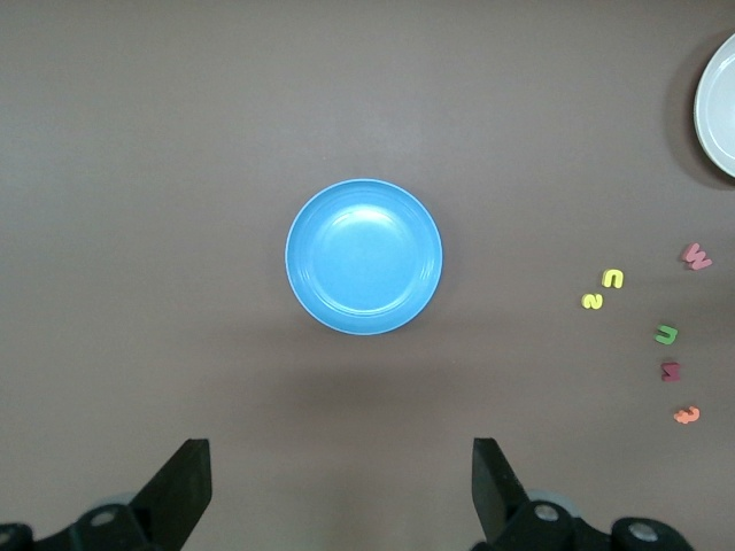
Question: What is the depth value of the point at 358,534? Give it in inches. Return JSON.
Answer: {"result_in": 25}

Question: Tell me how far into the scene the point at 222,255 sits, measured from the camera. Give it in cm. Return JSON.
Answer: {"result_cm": 59}

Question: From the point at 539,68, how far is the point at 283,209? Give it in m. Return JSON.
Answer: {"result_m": 0.37}

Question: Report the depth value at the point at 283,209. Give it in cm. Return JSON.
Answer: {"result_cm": 58}

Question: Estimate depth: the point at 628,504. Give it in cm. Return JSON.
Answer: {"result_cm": 63}

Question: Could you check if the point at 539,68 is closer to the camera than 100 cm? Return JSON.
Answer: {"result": true}

